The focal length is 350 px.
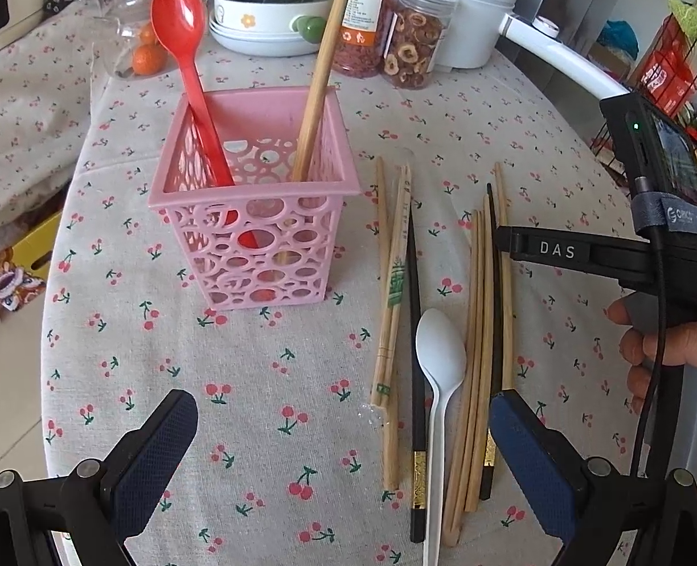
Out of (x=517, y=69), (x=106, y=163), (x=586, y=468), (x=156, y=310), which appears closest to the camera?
(x=586, y=468)

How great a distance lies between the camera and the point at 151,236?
21.0cm

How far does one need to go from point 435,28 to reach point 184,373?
1.201 feet

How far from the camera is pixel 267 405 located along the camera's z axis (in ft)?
0.57

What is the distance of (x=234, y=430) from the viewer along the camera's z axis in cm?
16.4

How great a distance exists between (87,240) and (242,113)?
0.15 metres

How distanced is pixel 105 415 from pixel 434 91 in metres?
0.42

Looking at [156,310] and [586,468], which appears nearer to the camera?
[586,468]

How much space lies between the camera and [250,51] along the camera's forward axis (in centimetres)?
31.5

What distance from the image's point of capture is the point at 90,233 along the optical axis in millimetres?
201

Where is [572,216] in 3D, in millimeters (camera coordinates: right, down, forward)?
(220, -67, 289)

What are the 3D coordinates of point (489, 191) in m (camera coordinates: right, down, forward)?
(0.122, -0.079, 0.278)

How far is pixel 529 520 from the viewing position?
0.15m

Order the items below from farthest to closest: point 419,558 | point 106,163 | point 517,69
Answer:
1. point 517,69
2. point 106,163
3. point 419,558

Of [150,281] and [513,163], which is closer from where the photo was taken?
[150,281]

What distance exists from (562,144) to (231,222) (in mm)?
414

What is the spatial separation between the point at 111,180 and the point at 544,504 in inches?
12.54

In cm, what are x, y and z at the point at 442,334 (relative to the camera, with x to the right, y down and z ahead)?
(5.4, 2.9, 19.4)

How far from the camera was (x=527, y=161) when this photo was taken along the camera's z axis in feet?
1.04

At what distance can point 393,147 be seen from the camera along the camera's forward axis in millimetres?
286

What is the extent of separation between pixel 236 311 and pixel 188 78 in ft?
0.43

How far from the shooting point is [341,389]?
184 millimetres

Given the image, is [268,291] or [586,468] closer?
[586,468]
